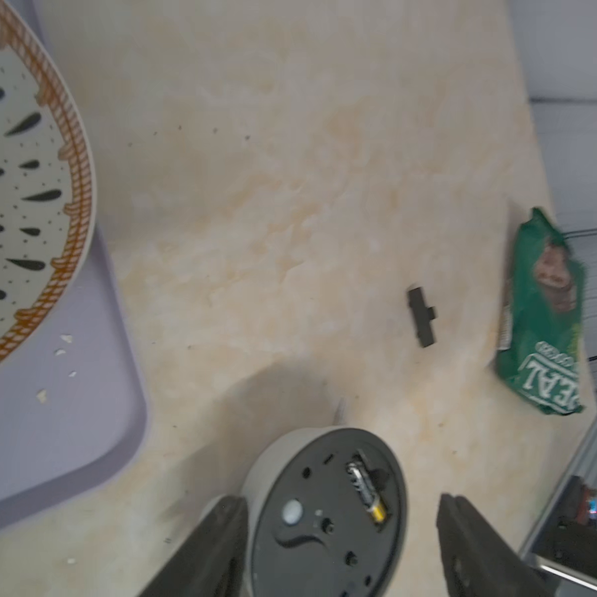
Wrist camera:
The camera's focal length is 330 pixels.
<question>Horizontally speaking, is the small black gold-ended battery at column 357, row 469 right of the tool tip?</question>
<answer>yes</answer>
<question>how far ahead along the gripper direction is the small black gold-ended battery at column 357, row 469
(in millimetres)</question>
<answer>89 mm</answer>
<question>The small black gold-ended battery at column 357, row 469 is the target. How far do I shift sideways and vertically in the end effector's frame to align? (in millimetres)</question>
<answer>right 17 mm / down 95 mm</answer>
